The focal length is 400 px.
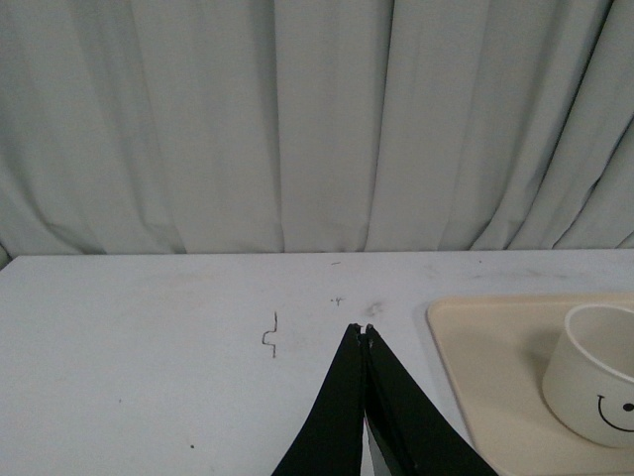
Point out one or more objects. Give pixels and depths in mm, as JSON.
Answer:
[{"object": "mug", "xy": [594, 372], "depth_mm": 301}, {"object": "plate", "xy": [485, 358], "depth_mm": 414}]

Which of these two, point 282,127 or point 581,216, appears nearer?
point 282,127

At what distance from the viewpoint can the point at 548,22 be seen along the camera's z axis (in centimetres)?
41.3

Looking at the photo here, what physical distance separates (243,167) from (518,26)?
1.114 feet

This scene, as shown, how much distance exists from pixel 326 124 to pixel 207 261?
263mm

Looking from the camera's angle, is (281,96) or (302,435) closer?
(302,435)

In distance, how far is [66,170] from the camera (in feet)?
1.589

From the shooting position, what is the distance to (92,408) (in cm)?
36.6

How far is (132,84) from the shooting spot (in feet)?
1.418

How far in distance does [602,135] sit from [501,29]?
183 millimetres

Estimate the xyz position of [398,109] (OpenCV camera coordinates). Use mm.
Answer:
(91, -150, 440)

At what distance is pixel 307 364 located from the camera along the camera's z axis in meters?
0.410

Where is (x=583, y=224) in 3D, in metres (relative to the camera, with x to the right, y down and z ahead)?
(0.379, -0.027, 0.556)

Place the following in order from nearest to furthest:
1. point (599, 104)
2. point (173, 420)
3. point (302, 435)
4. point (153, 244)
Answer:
point (302, 435), point (173, 420), point (599, 104), point (153, 244)

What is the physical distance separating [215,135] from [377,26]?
0.211 metres

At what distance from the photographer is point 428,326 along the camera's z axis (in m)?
0.457

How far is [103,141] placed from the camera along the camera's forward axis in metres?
0.458

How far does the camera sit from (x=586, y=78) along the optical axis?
439mm
